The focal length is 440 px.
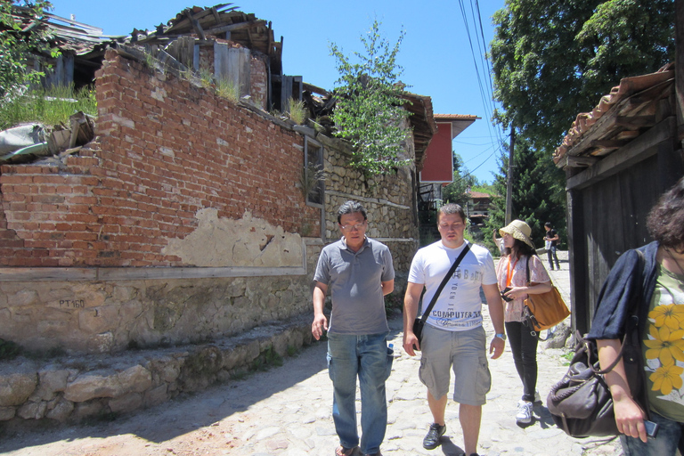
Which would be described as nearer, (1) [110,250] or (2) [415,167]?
(1) [110,250]

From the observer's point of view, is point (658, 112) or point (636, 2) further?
point (636, 2)

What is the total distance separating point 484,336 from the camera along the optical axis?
115 inches

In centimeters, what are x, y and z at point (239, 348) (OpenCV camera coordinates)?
(-118, 139, 505)

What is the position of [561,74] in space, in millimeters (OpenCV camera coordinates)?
(4425, -3096, 8852)

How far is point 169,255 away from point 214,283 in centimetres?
80

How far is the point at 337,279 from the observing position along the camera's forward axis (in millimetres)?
3111

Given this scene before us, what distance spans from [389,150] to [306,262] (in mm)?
2932

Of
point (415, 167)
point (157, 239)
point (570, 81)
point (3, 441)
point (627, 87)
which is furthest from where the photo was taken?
point (415, 167)

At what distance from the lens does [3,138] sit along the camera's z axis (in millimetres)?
3920

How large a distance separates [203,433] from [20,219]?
2424 mm

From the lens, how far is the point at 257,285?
6.04 metres

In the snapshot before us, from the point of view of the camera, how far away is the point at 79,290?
3920 millimetres

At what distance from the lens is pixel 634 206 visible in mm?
3656

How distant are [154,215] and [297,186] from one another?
9.59ft

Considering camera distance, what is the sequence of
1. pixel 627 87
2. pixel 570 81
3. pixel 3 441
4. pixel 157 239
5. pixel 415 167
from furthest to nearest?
pixel 415 167 > pixel 570 81 > pixel 157 239 > pixel 3 441 > pixel 627 87

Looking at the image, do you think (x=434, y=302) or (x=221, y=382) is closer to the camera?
(x=434, y=302)

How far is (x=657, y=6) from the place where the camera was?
24.9ft

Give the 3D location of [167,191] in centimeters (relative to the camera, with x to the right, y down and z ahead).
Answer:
(-185, -38, 467)

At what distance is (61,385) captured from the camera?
3582mm

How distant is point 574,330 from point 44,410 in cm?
539

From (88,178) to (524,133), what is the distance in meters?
9.00

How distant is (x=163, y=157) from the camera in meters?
4.66
